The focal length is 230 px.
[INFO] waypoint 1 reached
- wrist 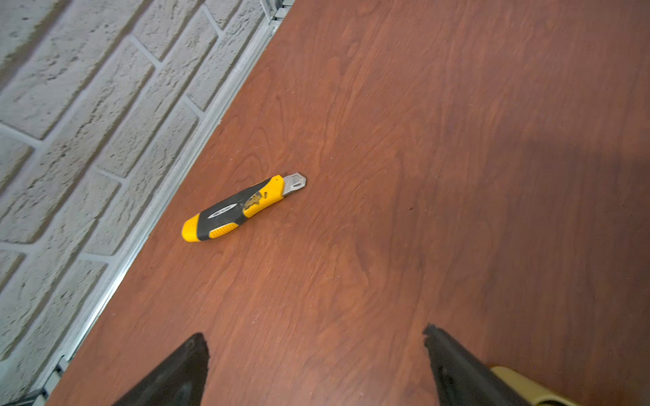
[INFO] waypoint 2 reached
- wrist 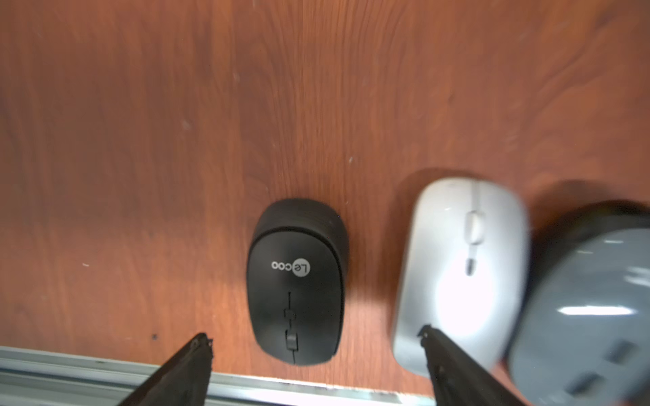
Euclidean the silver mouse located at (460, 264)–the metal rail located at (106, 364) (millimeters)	284
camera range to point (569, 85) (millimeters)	118
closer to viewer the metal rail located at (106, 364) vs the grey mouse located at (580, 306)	grey mouse
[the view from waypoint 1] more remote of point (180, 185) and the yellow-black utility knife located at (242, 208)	point (180, 185)
